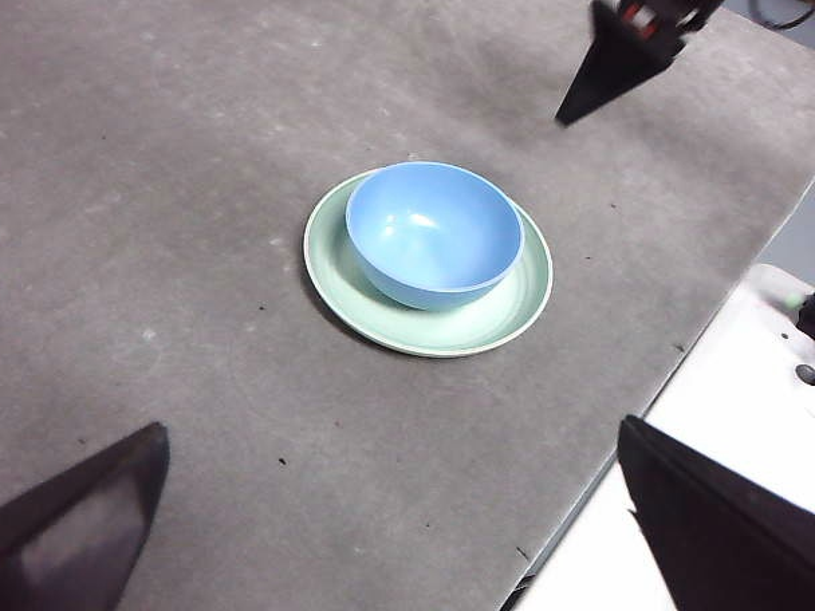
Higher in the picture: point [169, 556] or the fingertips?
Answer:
The fingertips.
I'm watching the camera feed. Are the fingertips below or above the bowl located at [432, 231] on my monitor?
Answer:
Below.
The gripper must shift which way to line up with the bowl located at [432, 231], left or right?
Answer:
Right.
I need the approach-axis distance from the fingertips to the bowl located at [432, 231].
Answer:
Approx. 15.7 in.
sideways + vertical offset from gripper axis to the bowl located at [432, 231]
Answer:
Right by 1.2 in, then down by 2.5 in.
